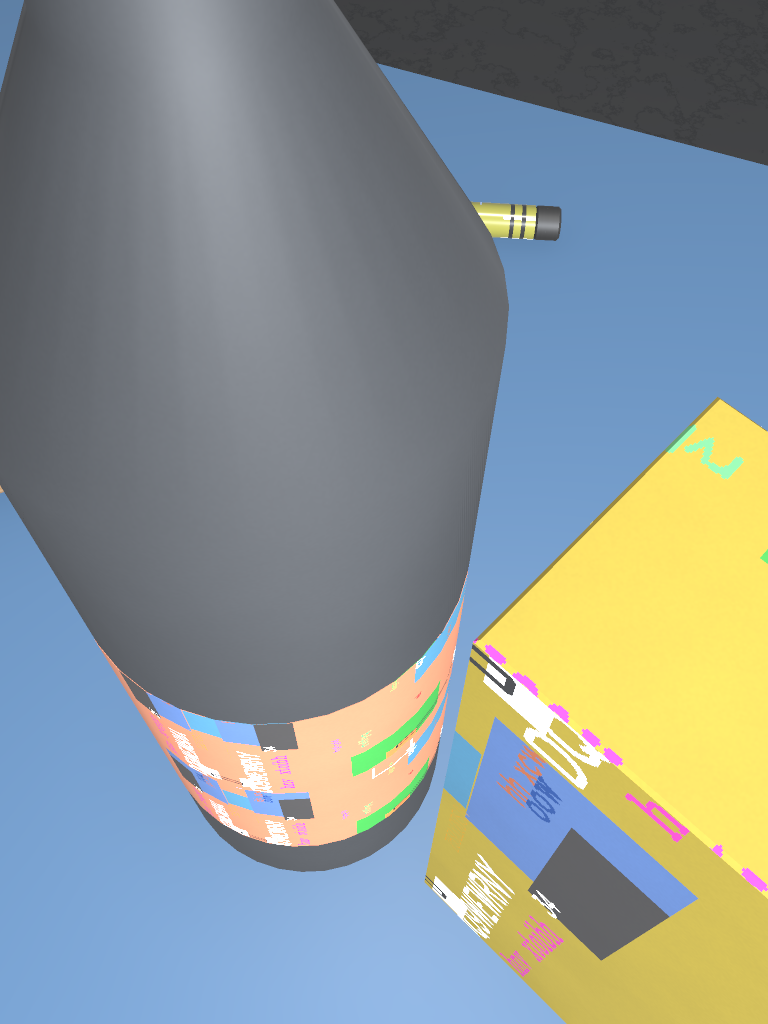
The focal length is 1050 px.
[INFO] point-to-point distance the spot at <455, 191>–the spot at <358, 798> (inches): 6.9
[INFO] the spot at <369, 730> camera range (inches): 9.2
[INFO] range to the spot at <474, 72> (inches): 60.9
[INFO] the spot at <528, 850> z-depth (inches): 8.8
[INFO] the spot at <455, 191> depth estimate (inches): 6.1
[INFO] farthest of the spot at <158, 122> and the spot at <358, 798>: spot at <358, 798>
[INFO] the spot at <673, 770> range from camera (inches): 6.1
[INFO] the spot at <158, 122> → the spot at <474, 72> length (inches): 61.6
